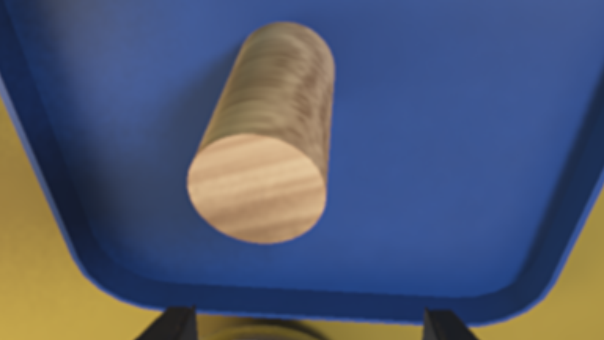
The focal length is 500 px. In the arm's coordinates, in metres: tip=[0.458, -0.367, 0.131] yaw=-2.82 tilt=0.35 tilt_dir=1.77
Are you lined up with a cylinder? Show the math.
Cylinder: pixel (268, 139)
Where the gripper would land: (328, 105)
Gap right in the picture ≈ -0.013 m
Gap up in the picture ≈ 0.032 m, after correcting for the viewing angle (in raw pixels, the point is below the landing spot)
Picture right, in the arm's axes = (cos(yaw), sin(yaw)) = (cos(-2.82), sin(-2.82)) = (-0.949, -0.316)
Picture up, in the arm's axes = (-sin(yaw), cos(yaw)) = (0.316, -0.949)
Move = gap right * picture right + gap up * picture up = -0.013 * (-0.949, -0.316) + 0.032 * (0.316, -0.949) = (0.022, -0.026) m
New position = tip + move = (0.458, -0.367) + (0.022, -0.026) = (0.480, -0.393) m
Length of the move = sqrt(0.022^2 + (-0.026)^2) = 0.034 m
Lined up (within 0.02 m)? 0.034 >= 0.02, so no
